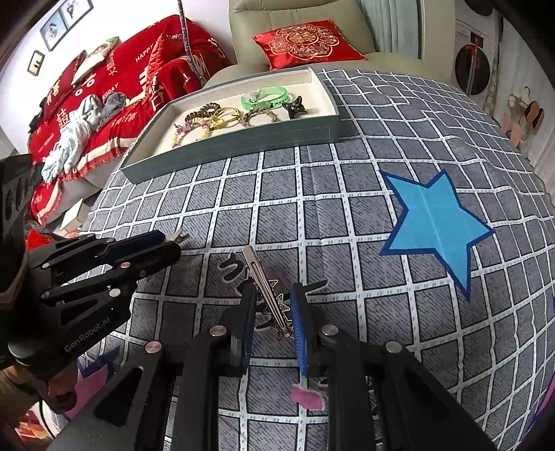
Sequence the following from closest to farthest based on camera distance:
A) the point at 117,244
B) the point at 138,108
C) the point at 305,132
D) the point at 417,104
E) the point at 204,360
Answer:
the point at 204,360 < the point at 117,244 < the point at 305,132 < the point at 417,104 < the point at 138,108

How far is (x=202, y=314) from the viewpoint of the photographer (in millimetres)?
148

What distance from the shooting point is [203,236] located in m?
0.184

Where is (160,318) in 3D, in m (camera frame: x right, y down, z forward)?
(-0.093, 0.068, 0.152)

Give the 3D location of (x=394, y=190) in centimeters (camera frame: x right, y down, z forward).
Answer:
(11.0, -4.2, 16.6)

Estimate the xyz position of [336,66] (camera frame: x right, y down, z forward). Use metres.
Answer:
(0.236, -0.620, 0.564)

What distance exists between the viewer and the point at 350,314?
12.7cm

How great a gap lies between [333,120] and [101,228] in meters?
0.332

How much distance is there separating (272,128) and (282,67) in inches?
28.18

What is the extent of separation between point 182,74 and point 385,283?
3.217 ft

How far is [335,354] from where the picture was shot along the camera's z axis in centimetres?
6.3

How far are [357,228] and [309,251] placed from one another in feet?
0.141

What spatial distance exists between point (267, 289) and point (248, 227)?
0.068m

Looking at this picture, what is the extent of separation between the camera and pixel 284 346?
12.6 cm

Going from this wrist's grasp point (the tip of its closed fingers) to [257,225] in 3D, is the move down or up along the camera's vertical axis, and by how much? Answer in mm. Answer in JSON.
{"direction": "up", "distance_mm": 46}

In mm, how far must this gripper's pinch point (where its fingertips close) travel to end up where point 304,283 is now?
27

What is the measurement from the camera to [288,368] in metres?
0.118

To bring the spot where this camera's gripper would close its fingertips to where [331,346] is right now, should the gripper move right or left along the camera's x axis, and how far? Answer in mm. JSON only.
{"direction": "right", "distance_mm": 21}

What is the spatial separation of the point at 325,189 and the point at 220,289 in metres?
0.122

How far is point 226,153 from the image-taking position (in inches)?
8.93

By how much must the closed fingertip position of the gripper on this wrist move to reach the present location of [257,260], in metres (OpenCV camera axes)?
(-0.010, -0.022, 0.008)

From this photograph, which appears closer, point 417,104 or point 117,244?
point 117,244

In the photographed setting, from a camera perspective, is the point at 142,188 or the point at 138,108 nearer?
the point at 142,188

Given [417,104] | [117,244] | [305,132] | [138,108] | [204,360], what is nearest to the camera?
[204,360]

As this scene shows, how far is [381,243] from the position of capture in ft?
0.481

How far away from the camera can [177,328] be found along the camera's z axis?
0.145 m

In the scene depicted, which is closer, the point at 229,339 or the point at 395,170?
the point at 229,339
